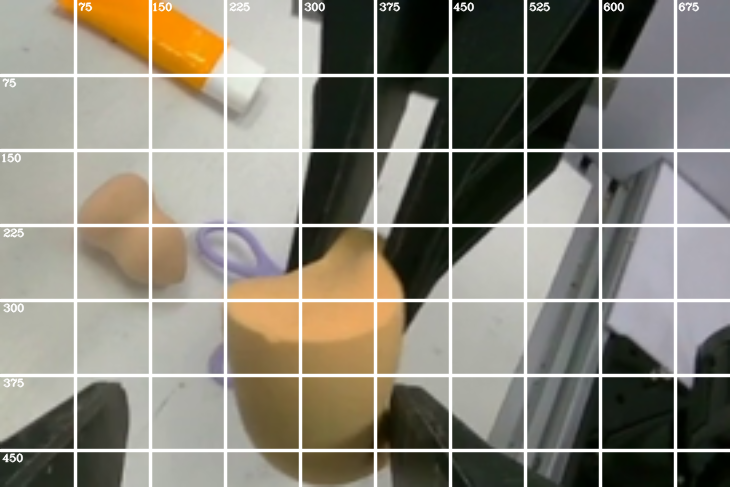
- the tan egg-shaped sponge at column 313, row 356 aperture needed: 30 millimeters
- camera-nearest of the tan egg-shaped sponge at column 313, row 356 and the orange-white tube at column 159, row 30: The tan egg-shaped sponge
